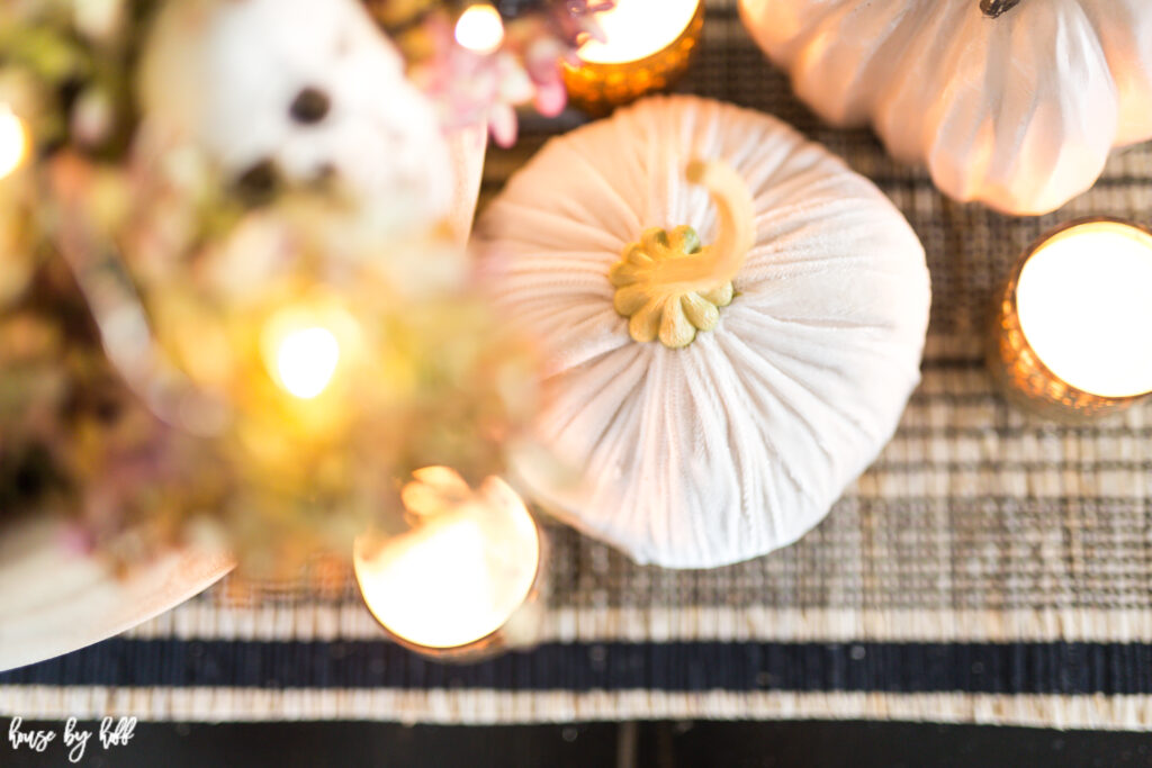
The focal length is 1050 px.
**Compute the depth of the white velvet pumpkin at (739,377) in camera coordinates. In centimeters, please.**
32.9

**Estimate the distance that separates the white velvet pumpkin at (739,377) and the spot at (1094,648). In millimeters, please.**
177

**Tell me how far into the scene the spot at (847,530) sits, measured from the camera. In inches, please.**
15.3

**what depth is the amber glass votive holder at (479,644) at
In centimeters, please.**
35.5

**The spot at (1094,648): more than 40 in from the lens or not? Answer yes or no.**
No.

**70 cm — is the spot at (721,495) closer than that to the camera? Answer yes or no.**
Yes.

